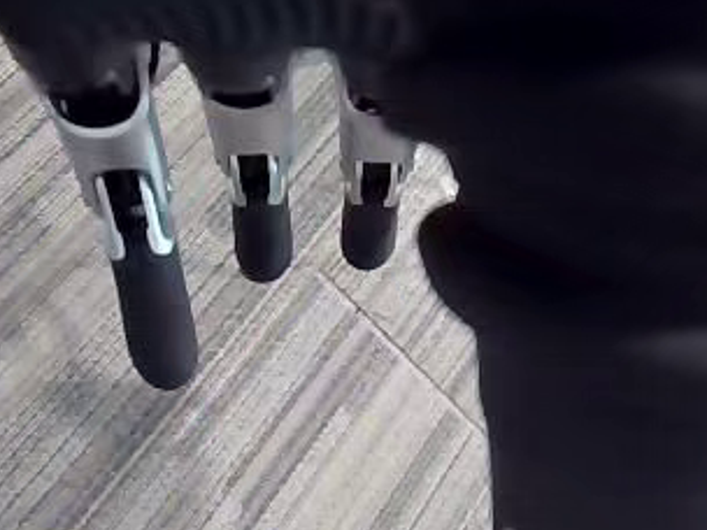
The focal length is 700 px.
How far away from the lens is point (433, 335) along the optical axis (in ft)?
2.432

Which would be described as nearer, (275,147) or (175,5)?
(175,5)

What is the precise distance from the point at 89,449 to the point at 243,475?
0.437 ft

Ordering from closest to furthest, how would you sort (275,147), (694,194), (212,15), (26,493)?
(694,194) → (212,15) → (275,147) → (26,493)

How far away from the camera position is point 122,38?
0.306 feet

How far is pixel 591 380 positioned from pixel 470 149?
23mm

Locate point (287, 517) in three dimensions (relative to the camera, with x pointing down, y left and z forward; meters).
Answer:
(0.231, 0.060, 0.618)

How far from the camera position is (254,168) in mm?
214

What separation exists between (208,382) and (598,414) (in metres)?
0.577

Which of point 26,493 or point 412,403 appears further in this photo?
point 412,403

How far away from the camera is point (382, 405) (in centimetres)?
69.1

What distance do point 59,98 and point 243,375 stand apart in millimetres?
527

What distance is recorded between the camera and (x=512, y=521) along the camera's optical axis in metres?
0.071

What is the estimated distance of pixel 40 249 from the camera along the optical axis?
577 mm

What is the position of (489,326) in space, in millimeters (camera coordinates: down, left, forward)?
(6, -13, 69)

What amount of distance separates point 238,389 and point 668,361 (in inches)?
23.20

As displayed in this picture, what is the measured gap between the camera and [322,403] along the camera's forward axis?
25.92 inches

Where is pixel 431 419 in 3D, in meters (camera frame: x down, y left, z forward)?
(0.162, -0.081, 0.719)

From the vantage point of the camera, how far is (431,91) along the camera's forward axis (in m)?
0.067

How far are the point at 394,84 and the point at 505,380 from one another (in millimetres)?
31

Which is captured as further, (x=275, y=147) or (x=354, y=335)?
(x=354, y=335)

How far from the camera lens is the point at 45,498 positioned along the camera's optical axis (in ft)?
1.748

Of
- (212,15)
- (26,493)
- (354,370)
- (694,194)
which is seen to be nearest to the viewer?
(694,194)
